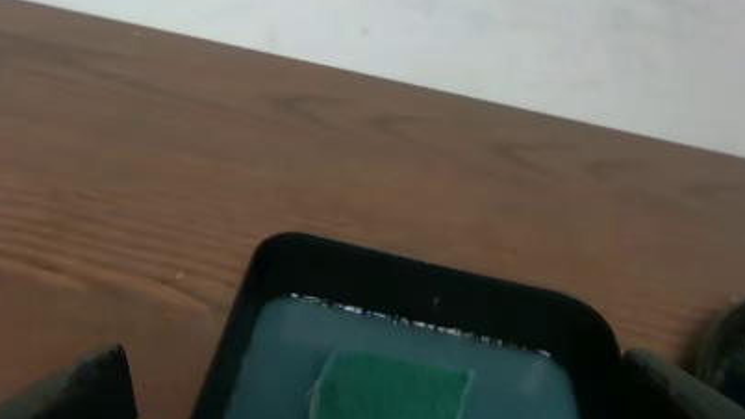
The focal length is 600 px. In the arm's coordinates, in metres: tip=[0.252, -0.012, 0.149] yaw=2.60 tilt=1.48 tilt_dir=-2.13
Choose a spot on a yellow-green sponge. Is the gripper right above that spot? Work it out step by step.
Yellow-green sponge: pixel (388, 403)
Spot straight below the gripper: below the picture
Error right in the picture ~ 0.038 m
Error up in the picture ~ 0.100 m
Picture right, in the arm's axes = (cos(yaw), sin(yaw)) = (cos(2.60), sin(2.60)) = (-0.857, 0.516)
Picture up, in the arm's axes = (-sin(yaw), cos(yaw)) = (-0.516, -0.857)
Move = error right * picture right + error up * picture up = 0.038 * (-0.857, 0.516) + 0.100 * (-0.516, -0.857) = (-0.084, -0.066) m
Target = tip + move = (0.252, -0.012) + (-0.084, -0.066) = (0.168, -0.078) m
Length of the move = sqrt((-0.084)**2 + (-0.066)**2) = 0.107 m
Lined up (within 0.02 m)? 0.107 >= 0.02, so no
